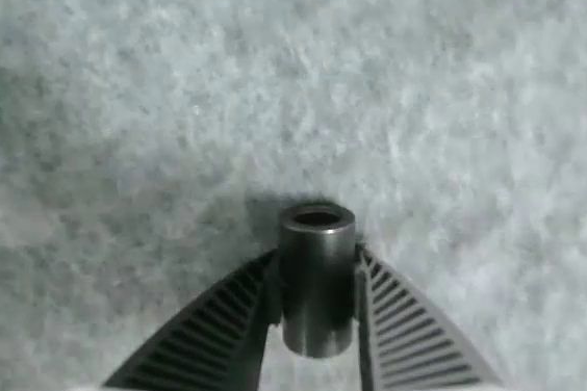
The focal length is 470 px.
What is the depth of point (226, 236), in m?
0.119
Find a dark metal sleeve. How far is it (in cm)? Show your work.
Pixel: (315, 278)
Opposite edges: (316, 200), (316, 358)
Size in pixels = 358 - 200 = 158 px
True size ≈ 3.8 cm
Distance from the camera = focal length × true size / size in pixels = 470 × 3.8 / 158 = 11.3 cm
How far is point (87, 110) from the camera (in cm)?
10.9
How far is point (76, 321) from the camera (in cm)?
13.2
